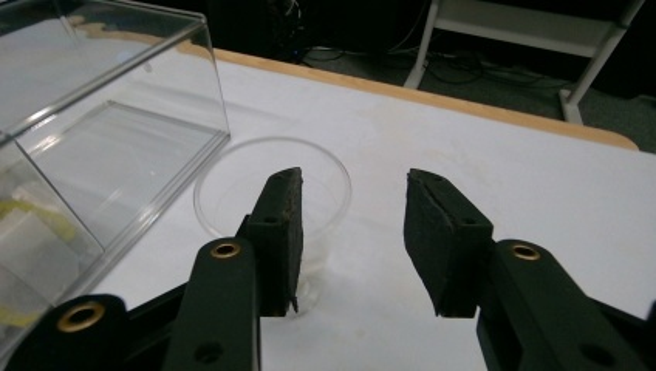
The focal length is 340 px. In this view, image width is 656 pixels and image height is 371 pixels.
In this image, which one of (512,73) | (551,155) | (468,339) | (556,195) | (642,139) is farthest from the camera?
(512,73)

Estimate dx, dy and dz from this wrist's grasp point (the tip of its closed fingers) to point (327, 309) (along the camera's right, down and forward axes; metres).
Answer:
(-0.009, 0.072, 0.098)

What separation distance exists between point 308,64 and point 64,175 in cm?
179.5

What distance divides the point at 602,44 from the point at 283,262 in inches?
77.46

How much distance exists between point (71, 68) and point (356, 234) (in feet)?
1.002

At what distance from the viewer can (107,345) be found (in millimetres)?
51

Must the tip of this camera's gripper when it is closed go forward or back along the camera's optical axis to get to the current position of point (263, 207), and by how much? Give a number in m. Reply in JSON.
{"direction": "back", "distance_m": 0.032}

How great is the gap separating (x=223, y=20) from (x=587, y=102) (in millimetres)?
1832

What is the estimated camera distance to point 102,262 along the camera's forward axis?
0.722 ft

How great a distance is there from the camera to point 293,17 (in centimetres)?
175.0

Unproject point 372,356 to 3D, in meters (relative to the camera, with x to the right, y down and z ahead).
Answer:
(0.026, 0.099, 0.193)

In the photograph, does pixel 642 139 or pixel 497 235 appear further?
pixel 642 139

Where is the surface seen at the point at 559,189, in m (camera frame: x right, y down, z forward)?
(0.205, 0.004, 0.295)

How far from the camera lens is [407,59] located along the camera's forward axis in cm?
193.3

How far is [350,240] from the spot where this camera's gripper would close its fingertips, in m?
0.140

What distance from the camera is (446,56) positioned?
199.7 cm

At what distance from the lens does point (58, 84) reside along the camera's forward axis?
1.000 feet

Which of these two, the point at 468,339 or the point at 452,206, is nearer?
the point at 452,206

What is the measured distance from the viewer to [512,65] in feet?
6.357

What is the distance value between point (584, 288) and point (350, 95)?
27.9cm

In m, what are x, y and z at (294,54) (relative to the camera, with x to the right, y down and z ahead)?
(-0.172, -0.689, 1.772)

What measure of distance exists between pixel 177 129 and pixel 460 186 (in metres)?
0.236

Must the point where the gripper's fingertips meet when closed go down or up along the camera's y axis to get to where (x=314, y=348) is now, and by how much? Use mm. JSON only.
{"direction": "down", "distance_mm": 88}

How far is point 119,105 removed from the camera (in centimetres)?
19.5

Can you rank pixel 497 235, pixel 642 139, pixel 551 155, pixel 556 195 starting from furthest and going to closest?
pixel 642 139 → pixel 551 155 → pixel 556 195 → pixel 497 235

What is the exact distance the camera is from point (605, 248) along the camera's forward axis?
253 mm

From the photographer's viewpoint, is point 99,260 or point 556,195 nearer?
point 99,260
